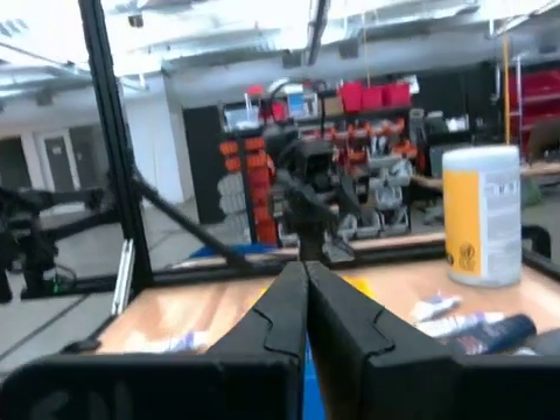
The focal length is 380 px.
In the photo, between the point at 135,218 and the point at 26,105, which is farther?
the point at 26,105

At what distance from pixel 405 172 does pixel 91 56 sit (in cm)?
195.7

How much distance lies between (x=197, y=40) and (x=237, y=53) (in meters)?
0.542

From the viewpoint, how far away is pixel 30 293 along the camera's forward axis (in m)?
0.791

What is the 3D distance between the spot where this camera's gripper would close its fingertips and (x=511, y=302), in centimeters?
55.4

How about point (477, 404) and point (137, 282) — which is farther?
point (137, 282)

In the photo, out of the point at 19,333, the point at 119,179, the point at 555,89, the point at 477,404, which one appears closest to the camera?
the point at 477,404

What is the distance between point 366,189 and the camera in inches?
25.86

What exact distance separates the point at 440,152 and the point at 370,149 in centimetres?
40.1

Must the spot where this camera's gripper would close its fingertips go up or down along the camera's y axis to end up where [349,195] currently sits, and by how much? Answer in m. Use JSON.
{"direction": "up", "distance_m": 0.042}

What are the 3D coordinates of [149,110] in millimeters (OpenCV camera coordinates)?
(-1736, -1326, 4942)

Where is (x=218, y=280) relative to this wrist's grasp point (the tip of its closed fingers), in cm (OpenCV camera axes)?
(-13.4, 12.7, 66.4)

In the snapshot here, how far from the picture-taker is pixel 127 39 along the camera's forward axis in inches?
188.36

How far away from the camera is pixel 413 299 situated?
59.2cm

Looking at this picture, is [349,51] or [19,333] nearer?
[19,333]

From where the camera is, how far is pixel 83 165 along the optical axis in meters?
4.887

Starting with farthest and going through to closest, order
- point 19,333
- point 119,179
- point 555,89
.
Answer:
point 555,89 → point 19,333 → point 119,179

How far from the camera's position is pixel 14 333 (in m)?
2.703

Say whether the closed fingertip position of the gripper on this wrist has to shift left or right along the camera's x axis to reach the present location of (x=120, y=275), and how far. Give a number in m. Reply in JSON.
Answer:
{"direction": "left", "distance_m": 0.316}

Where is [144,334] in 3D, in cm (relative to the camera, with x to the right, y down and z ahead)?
(-21.3, 19.4, 57.7)

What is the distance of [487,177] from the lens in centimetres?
56.5

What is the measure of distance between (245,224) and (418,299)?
2.447m

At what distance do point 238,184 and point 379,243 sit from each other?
2.164m

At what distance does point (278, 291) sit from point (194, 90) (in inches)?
206.18

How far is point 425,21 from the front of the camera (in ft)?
15.901

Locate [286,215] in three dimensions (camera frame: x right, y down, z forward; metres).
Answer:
(0.009, 0.009, 0.610)

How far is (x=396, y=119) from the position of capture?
2.383m
